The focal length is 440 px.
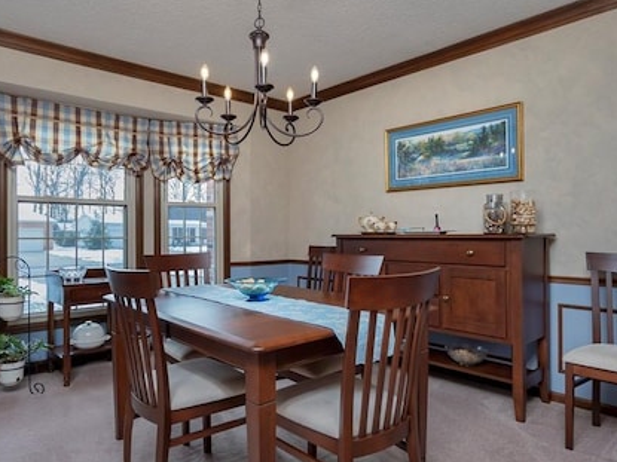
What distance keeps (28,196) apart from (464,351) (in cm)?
342

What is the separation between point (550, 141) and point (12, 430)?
12.1ft

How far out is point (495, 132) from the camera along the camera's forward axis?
3240mm

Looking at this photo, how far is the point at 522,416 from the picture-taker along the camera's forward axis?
104 inches

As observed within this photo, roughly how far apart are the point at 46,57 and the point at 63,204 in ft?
3.70

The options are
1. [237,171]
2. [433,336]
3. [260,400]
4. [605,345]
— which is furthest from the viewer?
[237,171]

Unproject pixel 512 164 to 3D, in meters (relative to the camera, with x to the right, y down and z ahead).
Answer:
(1.39, -0.46, 3.17)

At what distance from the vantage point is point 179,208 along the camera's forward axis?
4.19 m

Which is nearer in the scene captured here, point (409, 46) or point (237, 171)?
point (409, 46)

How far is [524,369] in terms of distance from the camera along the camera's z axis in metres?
2.69

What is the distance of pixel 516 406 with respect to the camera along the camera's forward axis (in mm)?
2672

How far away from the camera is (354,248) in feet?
11.5

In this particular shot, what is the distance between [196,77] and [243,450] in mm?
3130

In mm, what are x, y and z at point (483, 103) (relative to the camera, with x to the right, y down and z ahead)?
(1249, -917, 3297)

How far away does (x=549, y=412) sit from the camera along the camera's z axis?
279 centimetres

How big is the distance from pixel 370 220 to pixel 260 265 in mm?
1477

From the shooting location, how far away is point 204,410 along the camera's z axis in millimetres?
1728

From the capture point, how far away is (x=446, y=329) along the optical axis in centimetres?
297

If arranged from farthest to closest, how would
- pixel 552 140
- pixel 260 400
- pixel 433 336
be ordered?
pixel 433 336
pixel 552 140
pixel 260 400

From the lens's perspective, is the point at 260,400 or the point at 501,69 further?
the point at 501,69

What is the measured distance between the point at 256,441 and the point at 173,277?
1.72 meters

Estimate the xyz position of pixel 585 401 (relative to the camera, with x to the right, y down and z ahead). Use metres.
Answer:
(1.70, 1.06, 2.87)

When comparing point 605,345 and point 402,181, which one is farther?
point 402,181
